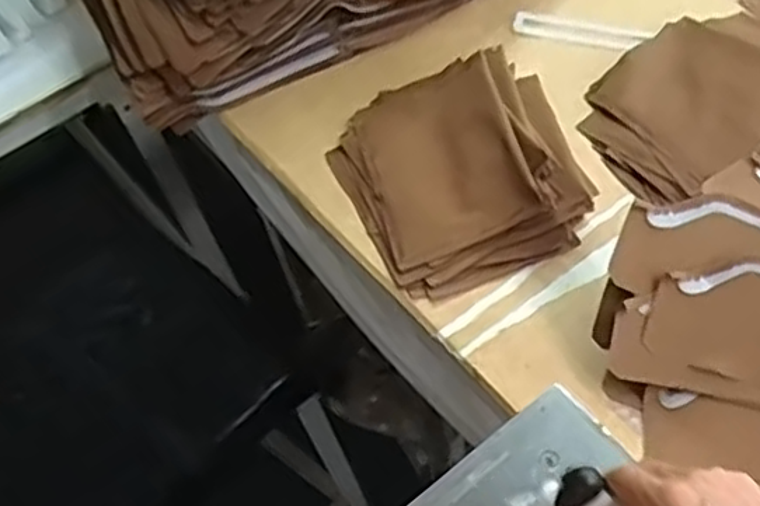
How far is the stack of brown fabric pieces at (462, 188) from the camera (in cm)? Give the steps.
Edges: (365, 230), (561, 128)
Physical size ≈ 20.1 cm
Size in pixels = √((561 - 365)² + (230 - 128)²) = 221 px
Focal length ≈ 860 px
Distance = focal length · physical size / size in pixels = 860 · 20.1 / 221 = 78.2 cm
